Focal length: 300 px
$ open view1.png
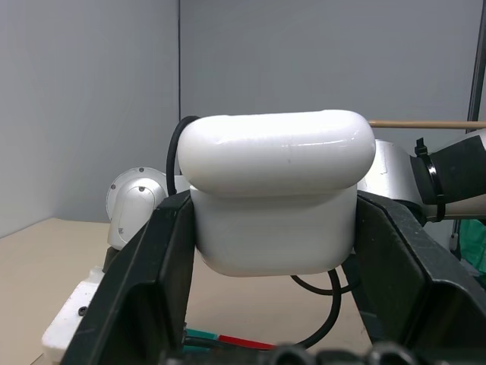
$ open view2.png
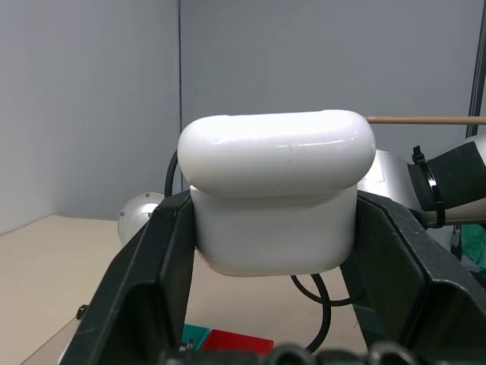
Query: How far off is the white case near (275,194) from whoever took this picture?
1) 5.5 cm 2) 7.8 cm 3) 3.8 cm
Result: 2
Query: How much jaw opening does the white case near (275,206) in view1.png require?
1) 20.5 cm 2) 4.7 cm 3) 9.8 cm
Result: 2
